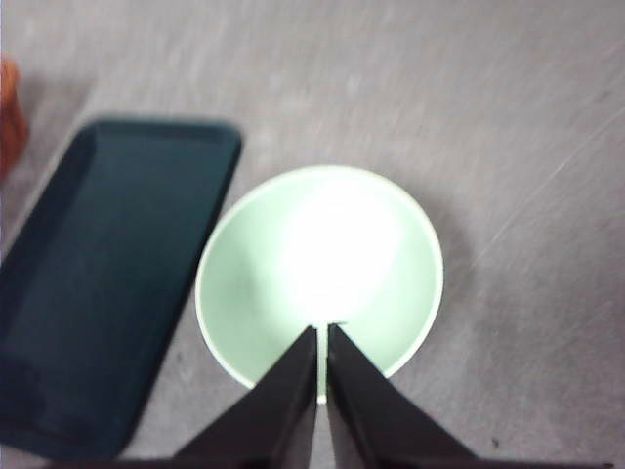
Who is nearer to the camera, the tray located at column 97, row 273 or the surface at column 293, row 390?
The surface at column 293, row 390.

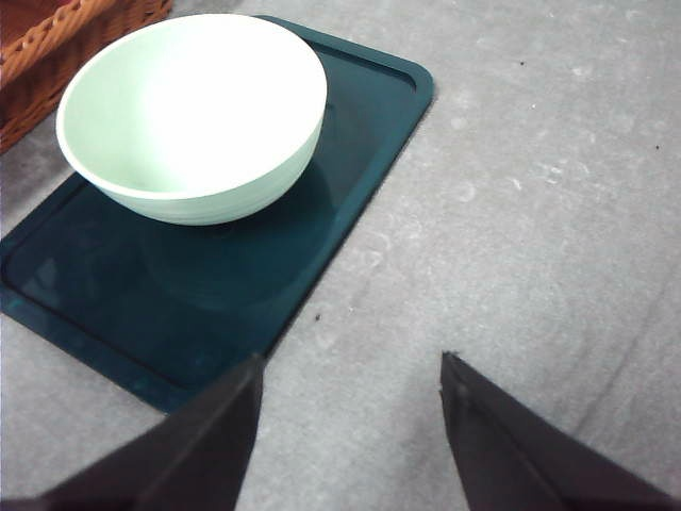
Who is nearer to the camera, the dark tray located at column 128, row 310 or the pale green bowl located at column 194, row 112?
The dark tray.

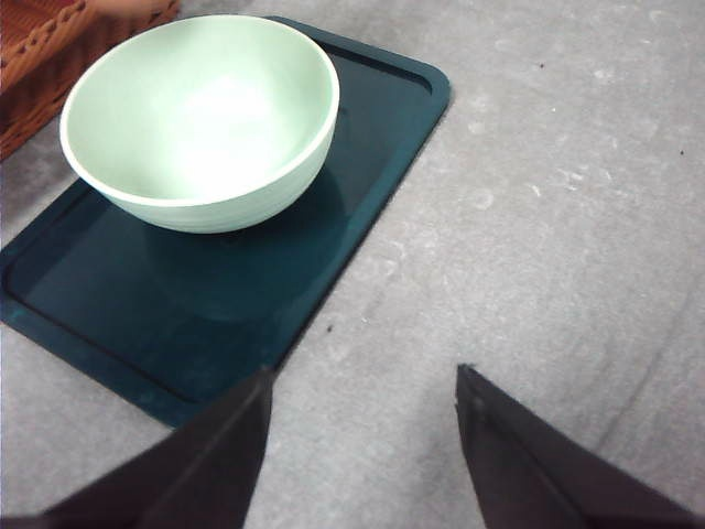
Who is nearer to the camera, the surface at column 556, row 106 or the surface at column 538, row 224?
The surface at column 538, row 224.

